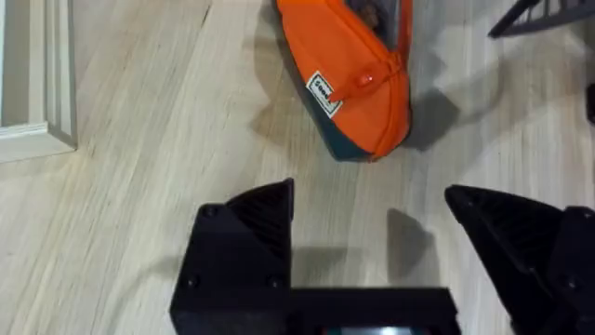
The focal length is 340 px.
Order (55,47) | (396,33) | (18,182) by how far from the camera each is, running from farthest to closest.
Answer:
(55,47) → (18,182) → (396,33)

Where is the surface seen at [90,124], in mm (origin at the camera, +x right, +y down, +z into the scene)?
(-187, -43, 311)

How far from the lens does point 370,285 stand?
28.6 centimetres

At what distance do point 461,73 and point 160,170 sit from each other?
317 millimetres

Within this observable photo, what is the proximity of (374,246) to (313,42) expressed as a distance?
0.18 m

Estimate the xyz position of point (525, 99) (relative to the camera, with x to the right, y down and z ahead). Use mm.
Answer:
(241, -75, 353)

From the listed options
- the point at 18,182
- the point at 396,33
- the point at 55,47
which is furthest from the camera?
the point at 55,47

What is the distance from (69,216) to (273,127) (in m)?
0.19

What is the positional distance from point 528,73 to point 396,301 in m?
0.38

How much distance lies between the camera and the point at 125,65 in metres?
0.33

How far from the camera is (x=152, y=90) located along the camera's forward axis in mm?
325

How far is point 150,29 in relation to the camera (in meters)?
0.34

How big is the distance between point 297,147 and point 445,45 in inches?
7.93

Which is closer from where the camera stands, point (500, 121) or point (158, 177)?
point (158, 177)

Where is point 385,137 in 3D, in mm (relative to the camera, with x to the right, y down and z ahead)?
(73, -27, 272)

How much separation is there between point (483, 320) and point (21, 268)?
0.38m

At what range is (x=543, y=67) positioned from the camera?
0.37 meters

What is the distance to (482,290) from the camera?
291 mm

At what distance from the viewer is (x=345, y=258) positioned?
29.1 centimetres

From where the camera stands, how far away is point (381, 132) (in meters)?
0.27

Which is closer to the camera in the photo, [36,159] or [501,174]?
[36,159]

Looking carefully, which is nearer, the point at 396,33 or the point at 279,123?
the point at 396,33

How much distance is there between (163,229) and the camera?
0.29 m
